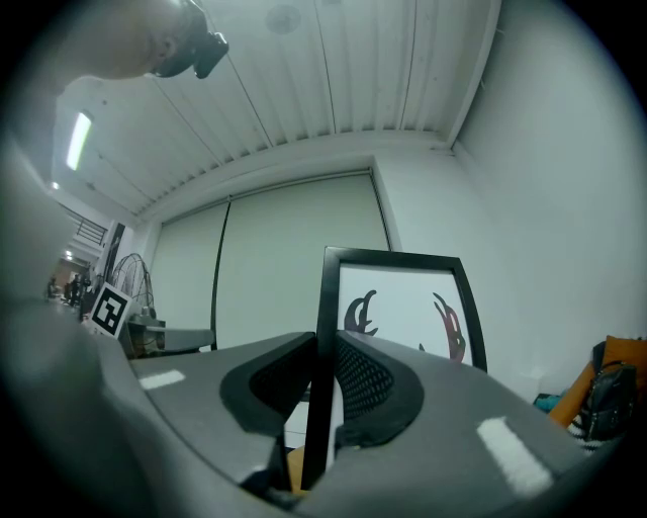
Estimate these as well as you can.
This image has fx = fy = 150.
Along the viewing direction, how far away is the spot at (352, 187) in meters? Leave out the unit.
1.47
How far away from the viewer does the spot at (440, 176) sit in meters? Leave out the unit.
1.13
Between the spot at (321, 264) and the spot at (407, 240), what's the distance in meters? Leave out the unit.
0.69
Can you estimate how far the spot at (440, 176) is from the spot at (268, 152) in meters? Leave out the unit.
1.80
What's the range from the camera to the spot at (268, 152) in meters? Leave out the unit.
1.48
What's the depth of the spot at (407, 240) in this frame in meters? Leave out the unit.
1.01
